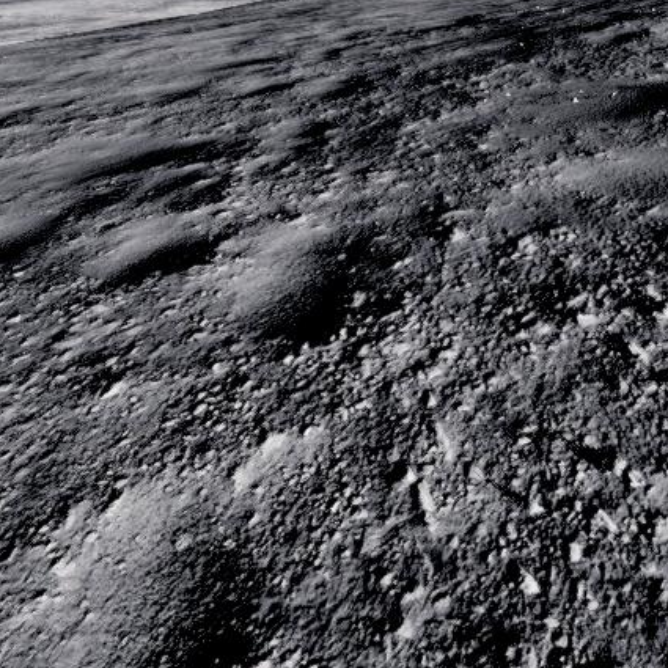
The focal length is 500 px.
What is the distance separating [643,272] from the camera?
211cm

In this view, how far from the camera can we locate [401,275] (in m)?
2.38

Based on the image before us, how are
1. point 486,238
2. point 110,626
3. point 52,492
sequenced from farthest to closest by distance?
point 486,238 > point 52,492 > point 110,626

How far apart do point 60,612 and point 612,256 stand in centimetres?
241

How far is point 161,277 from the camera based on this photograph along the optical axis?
2652 mm

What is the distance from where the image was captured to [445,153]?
355 cm

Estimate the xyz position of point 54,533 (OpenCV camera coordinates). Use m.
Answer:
(-0.82, 0.59, 1.53)

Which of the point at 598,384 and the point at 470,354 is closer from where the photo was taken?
the point at 598,384

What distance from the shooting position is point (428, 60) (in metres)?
6.17

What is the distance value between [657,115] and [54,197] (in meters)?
4.46

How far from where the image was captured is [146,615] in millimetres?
1319

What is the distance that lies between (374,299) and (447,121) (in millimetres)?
2568

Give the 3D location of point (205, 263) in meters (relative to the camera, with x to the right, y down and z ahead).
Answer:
(-0.69, -0.39, 2.72)

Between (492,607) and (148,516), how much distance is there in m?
0.99

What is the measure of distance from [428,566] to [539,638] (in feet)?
0.95

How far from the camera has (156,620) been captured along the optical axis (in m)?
1.31

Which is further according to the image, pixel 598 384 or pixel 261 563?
pixel 598 384

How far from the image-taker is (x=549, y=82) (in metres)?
4.53

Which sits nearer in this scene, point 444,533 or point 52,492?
point 444,533

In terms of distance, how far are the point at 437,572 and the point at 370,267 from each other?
59.7 inches

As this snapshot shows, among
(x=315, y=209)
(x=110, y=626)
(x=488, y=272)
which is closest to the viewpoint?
(x=110, y=626)

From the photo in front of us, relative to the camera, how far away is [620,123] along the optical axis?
347 centimetres

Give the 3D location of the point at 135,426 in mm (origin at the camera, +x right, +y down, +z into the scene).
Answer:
(-703, 327, 1826)
